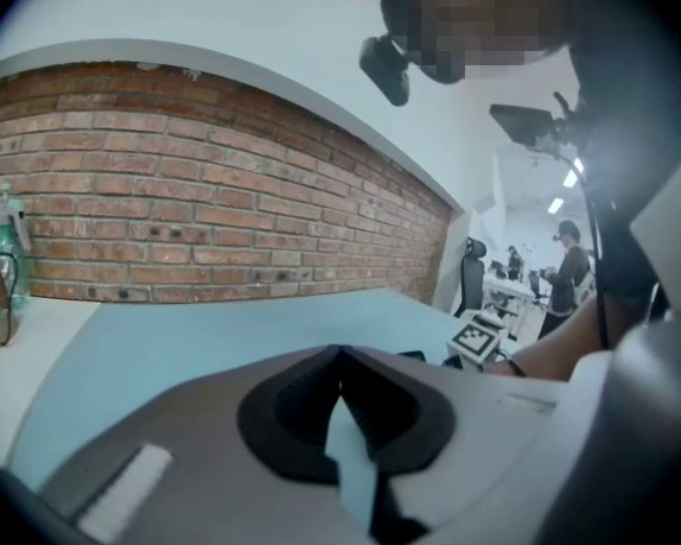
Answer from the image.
Question: what depth is the surface at (478, 213) at
(Unit: centimetres) Number only.
Answer: 146.3

Question: How far is the surface at (250, 181) from the surface at (464, 172) in centimetres? Number only.
Answer: 149.7

Question: Compute the depth of the surface at (443, 264) in camera coordinates. (Unit: centimetres) Number only.
Answer: 156.4

Question: Which is closer: the surface at (464, 172), the surface at (250, 181)?
Answer: surface at (250, 181)

Question: what depth is the surface at (347, 164) at
(Unit: centimetres) Number only.
Answer: 63.5

Question: What's the straight distance from the surface at (443, 264) over to the surface at (478, 213) in centimetres? Number only.
Answer: 64.1

Question: Distance between the surface at (347, 164) and the surface at (463, 211) please
(Unit: centimetres) Number only.
Answer: 127.3

